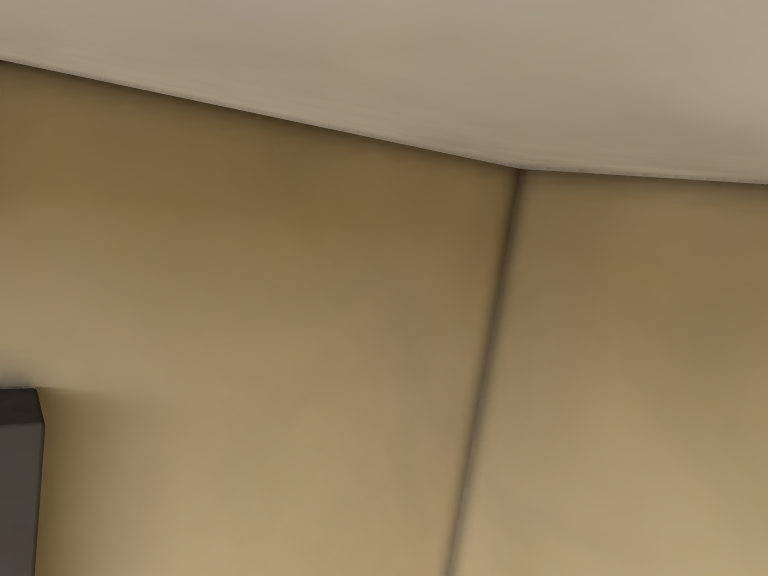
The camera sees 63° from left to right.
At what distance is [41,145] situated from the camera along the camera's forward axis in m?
0.674

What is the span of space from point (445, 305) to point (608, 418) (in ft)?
0.994

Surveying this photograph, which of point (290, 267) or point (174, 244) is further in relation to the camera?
point (290, 267)

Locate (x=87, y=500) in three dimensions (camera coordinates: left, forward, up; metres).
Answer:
(0.370, 0.777, -0.265)

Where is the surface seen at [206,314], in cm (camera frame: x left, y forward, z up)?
(23.1, 81.1, -3.5)

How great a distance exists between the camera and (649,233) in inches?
33.50

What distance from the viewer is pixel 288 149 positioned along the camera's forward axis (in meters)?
0.826

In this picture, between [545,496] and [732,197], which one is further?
[545,496]

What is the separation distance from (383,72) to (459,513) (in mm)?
936

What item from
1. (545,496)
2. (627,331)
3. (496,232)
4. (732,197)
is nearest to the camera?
(732,197)

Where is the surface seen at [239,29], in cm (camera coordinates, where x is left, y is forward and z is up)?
(8.1, 34.8, 14.4)

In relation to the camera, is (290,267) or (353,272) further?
(353,272)

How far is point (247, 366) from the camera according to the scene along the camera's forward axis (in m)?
0.858

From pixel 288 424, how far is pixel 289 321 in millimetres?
156

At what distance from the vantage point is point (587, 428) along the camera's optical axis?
0.922m

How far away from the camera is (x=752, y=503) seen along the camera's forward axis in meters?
0.726

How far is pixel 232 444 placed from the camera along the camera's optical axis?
870 mm

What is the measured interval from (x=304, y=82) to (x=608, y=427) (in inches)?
26.03

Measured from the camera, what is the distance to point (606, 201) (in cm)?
91.1

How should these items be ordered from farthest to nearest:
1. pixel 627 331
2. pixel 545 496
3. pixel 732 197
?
pixel 545 496
pixel 627 331
pixel 732 197

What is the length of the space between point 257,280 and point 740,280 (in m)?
0.606

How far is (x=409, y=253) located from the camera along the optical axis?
96.7cm

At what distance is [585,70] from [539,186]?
71.5 centimetres
